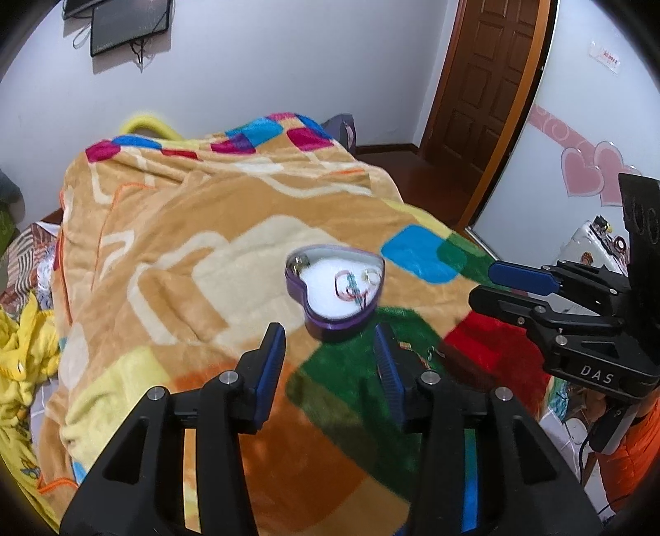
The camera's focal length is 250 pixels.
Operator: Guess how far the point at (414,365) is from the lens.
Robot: 0.085 meters
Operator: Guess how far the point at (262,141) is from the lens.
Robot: 0.634 meters
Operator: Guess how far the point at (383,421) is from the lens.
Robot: 0.173 meters
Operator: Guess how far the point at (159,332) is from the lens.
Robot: 0.192 meters
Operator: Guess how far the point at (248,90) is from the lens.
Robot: 1.070 meters
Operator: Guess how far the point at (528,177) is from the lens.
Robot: 0.815 meters
